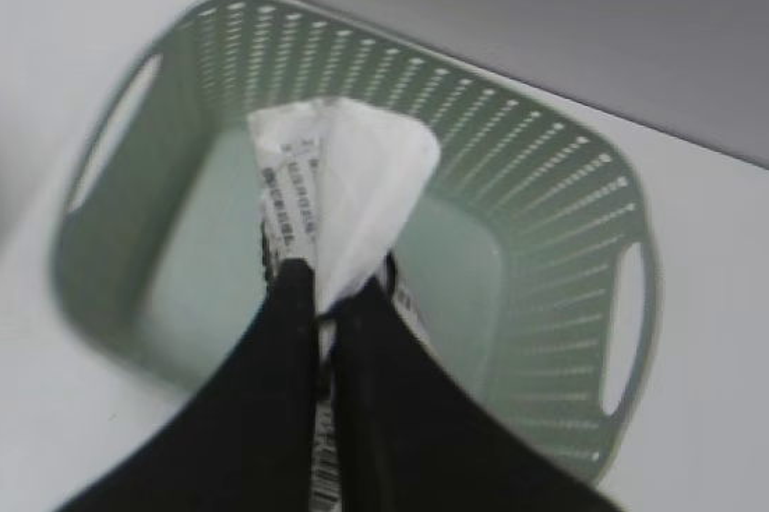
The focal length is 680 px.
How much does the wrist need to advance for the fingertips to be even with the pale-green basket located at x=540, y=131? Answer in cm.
Roughly 16.0 centimeters

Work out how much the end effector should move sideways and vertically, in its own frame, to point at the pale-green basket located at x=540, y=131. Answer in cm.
Right: 9.0 centimeters / down: 2.7 centimeters

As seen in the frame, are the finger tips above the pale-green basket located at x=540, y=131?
No

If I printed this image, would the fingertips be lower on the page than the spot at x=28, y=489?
No

